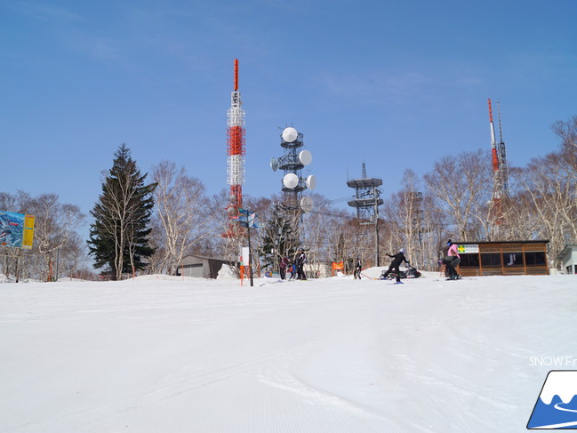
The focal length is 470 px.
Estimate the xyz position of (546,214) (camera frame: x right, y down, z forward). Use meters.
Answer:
(23.24, -0.16, 42.38)

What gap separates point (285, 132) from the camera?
69.0m

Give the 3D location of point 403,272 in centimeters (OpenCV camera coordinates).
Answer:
(589, 288, 2412)

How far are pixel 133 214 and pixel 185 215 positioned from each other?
4804 millimetres

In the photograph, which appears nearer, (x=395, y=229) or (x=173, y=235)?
(x=173, y=235)

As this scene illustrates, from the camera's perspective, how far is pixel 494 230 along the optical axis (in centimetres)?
4451

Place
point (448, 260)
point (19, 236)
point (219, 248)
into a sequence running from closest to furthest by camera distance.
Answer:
point (448, 260) → point (19, 236) → point (219, 248)

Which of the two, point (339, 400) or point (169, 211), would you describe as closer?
point (339, 400)

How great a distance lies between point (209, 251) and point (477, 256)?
139 feet

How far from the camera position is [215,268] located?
2013 inches

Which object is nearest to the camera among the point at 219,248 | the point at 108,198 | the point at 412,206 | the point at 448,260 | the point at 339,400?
the point at 339,400

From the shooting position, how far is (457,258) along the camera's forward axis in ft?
62.8

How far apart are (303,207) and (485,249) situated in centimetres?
2746

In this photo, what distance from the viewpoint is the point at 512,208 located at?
138 feet

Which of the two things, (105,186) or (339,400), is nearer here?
(339,400)

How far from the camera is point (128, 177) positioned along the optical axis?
39.5 metres

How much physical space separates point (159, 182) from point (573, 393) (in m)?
41.5

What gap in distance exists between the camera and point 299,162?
70.3m

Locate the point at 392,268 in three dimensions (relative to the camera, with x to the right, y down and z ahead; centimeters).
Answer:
(448, 222, 2022)

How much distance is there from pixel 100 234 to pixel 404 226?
2928 cm

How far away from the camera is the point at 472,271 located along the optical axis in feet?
93.9

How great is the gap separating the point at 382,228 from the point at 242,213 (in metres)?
36.9

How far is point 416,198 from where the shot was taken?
48.3 meters
